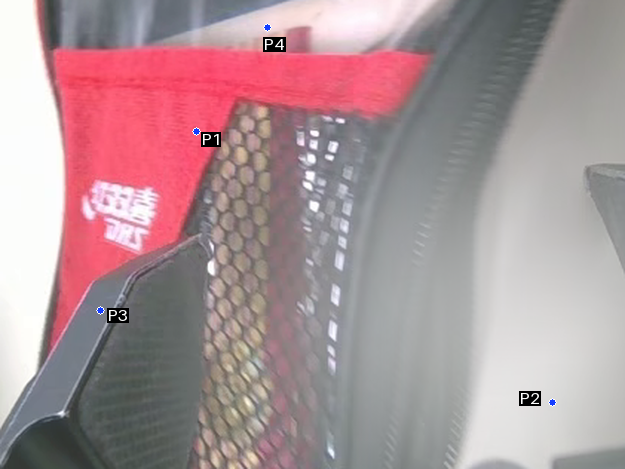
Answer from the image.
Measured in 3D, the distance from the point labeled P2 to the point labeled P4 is 3.5 inches.
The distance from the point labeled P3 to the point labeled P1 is 2.3 inches.
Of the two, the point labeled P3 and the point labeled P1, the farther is the point labeled P1.
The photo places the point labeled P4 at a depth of 4.7 inches.
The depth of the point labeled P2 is 4.0 inches.
